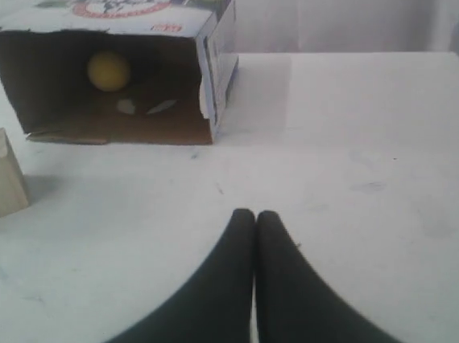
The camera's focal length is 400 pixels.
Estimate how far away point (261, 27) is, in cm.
74.5
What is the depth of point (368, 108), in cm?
51.8
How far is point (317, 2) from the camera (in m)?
0.715
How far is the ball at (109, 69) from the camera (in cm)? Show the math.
Real span ≈ 5.8 cm
Endpoints: (109, 51), (109, 91)
Span in the image = 91 - 51 = 40 px
Depth = focal length * real span / span in the image = 400 * 5.8 / 40 = 58.0 cm
